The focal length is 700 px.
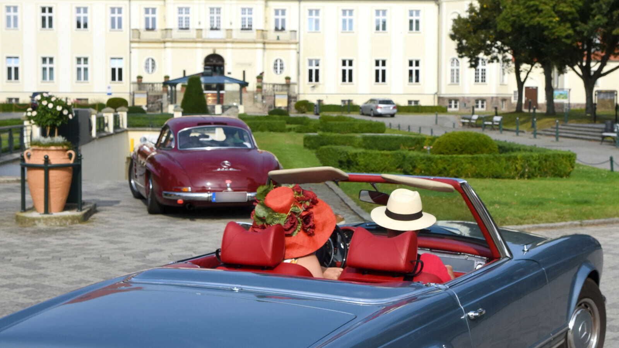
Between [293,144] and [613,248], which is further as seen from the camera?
[293,144]

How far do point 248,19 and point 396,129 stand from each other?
89.7ft

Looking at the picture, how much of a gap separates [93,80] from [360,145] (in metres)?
42.4

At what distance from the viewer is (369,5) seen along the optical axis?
62.0m

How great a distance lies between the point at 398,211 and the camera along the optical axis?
12.2ft

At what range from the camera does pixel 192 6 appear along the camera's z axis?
59.7 m

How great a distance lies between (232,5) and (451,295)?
193 ft

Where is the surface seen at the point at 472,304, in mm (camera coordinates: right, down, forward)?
(755, 605, 3234)

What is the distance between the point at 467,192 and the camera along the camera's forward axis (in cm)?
383

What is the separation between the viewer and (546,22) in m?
34.5

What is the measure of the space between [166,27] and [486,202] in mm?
51825

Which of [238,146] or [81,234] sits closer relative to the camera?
[81,234]

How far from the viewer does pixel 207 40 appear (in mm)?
58688

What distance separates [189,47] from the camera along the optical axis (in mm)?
58875

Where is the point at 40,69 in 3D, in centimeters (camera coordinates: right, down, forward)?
(-2331, -909, 6025)

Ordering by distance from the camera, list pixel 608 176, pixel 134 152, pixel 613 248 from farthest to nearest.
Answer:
1. pixel 608 176
2. pixel 134 152
3. pixel 613 248

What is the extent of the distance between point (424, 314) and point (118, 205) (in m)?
10.4

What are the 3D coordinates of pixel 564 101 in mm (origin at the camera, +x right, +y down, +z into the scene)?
(23112, -6571, 63094)

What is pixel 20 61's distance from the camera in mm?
60312

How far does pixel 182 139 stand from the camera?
11.7 m

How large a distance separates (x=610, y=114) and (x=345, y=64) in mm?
24772

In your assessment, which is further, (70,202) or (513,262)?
(70,202)

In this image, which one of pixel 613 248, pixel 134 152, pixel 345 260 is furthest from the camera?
pixel 134 152
